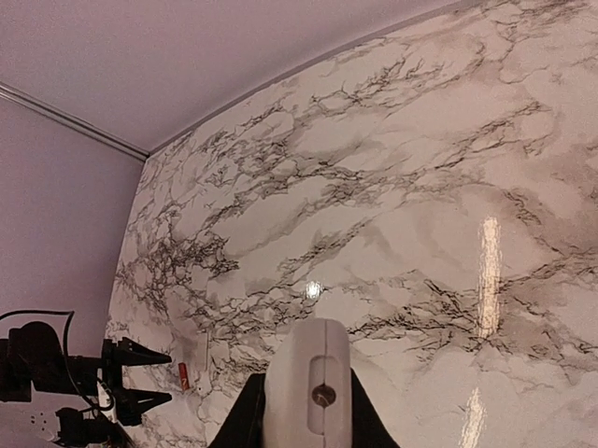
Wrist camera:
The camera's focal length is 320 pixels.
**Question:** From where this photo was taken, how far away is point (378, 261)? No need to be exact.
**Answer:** Somewhere near 30 centimeters.

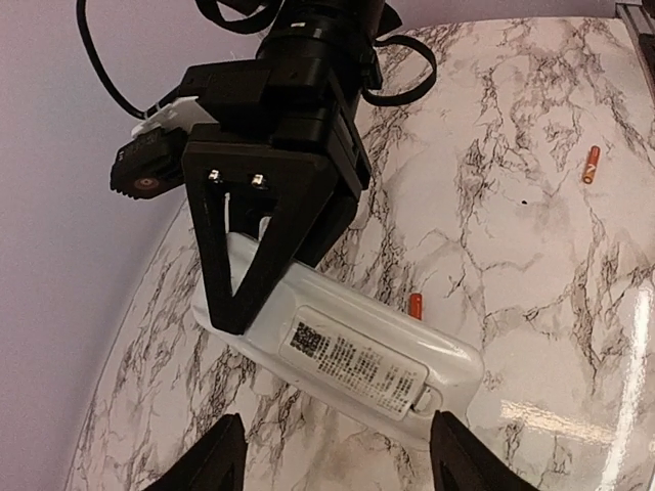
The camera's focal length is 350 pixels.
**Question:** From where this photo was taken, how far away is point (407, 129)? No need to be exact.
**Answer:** Somewhere near 40 centimeters.

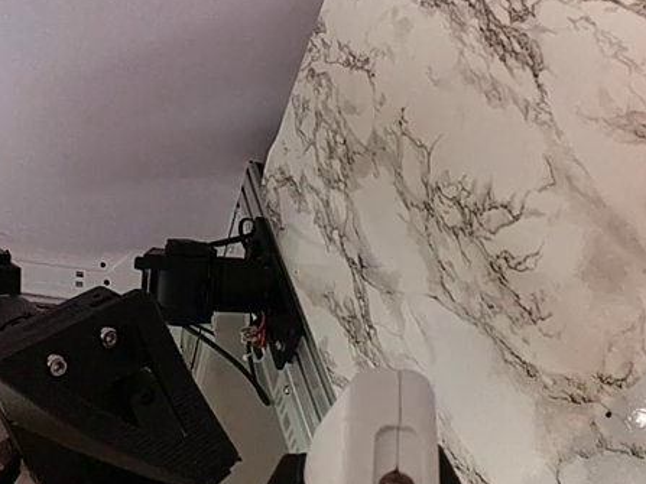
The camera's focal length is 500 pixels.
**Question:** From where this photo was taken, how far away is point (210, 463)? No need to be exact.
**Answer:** Somewhere near 12 centimeters.

